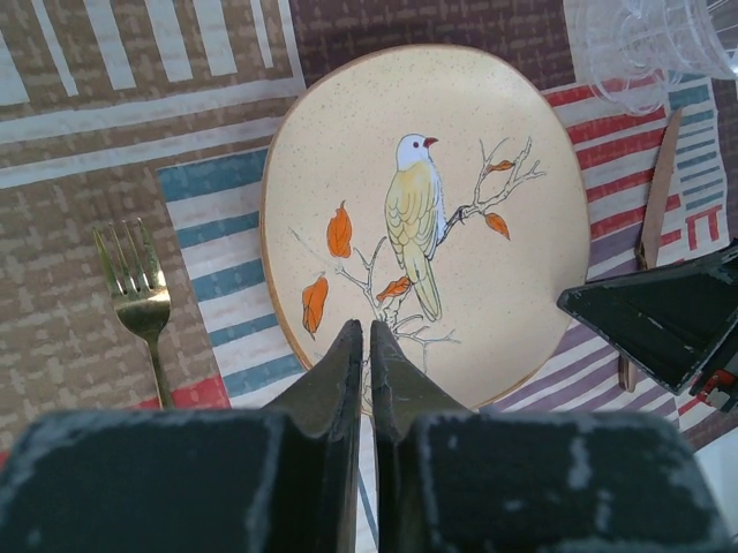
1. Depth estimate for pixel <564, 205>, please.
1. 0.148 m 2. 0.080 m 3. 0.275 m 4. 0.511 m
3
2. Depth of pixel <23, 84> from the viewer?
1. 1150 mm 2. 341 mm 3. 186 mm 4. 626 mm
3
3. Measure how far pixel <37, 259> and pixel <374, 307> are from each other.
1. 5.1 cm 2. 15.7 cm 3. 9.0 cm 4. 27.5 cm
2
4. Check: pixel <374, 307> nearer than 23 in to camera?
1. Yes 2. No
1
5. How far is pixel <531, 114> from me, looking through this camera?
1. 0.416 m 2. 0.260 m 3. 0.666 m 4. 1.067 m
2
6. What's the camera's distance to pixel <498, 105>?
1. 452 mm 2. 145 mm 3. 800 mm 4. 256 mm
4
